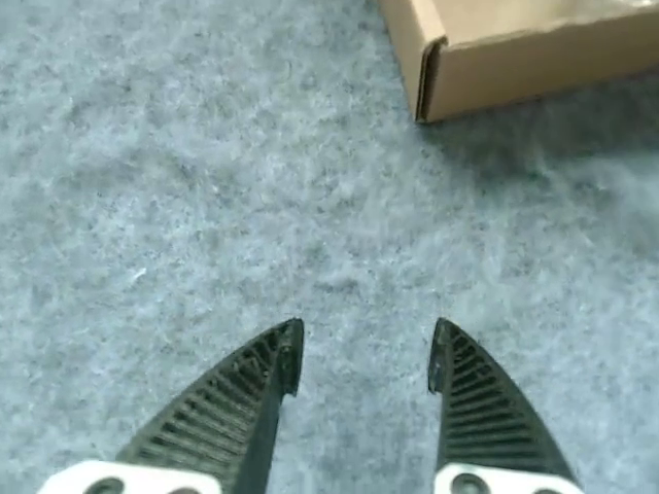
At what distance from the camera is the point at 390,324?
13.9 centimetres

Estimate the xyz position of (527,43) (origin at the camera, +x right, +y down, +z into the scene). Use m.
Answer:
(0.046, -0.050, 0.115)

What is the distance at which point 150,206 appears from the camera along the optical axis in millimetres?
154

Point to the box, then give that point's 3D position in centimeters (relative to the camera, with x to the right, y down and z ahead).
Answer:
[484,64], at (3.7, -4.8, 12.1)

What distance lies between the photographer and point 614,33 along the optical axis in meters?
0.118

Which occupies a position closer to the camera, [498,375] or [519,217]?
[498,375]

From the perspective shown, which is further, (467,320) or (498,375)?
(467,320)

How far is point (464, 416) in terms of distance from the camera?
3.61 inches

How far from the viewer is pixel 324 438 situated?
0.441ft

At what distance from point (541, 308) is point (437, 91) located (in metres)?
0.070

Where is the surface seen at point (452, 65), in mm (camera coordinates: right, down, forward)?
(28, -46, 119)

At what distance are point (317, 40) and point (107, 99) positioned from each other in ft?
0.250

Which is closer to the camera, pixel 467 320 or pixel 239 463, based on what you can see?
pixel 239 463

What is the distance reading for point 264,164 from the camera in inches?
6.02

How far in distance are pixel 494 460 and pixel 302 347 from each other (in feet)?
0.181

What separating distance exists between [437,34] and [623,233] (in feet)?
0.270

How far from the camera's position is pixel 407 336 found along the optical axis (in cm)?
13.8

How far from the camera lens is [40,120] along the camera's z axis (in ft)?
0.538
